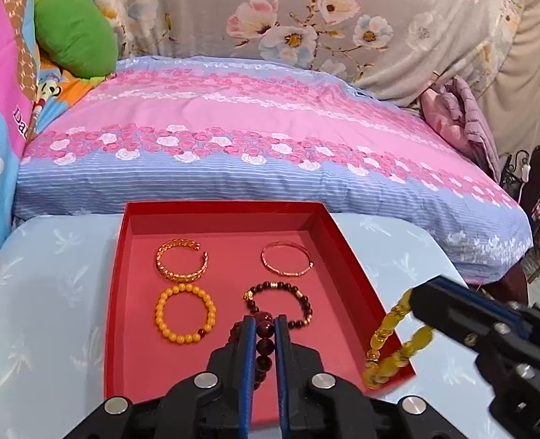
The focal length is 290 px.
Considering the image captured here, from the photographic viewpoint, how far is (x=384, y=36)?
0.968m

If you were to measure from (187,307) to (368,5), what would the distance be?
119.0 cm

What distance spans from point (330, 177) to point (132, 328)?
0.362 metres

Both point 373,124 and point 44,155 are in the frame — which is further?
point 373,124

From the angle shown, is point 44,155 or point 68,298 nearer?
point 68,298

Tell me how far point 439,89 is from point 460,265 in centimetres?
82.9

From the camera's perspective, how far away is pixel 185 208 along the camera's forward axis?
12.84 inches

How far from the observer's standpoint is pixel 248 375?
79 mm

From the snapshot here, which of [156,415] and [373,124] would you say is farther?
[373,124]

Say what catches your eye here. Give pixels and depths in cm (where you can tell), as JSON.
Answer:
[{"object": "dark red bead bracelet", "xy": [264, 343]}, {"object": "orange bead bracelet", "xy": [185, 314]}, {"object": "gold cuff", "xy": [181, 260], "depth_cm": 31.4}, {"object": "thin gold bangle", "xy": [287, 260]}, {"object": "red tray", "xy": [121, 281], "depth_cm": 24.8}, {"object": "yellow bead bracelet", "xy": [390, 347]}]

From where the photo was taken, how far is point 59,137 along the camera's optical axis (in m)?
0.409

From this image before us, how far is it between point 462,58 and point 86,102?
1.357m

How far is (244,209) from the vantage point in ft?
1.141

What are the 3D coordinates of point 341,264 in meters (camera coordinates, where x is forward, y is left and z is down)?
(0.322, -0.081, 0.050)

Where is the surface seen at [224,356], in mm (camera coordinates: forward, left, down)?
(91, 15, 46)

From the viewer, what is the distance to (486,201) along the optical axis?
2.028 feet

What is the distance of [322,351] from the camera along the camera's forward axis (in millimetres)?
258

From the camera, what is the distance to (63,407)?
16.0 cm
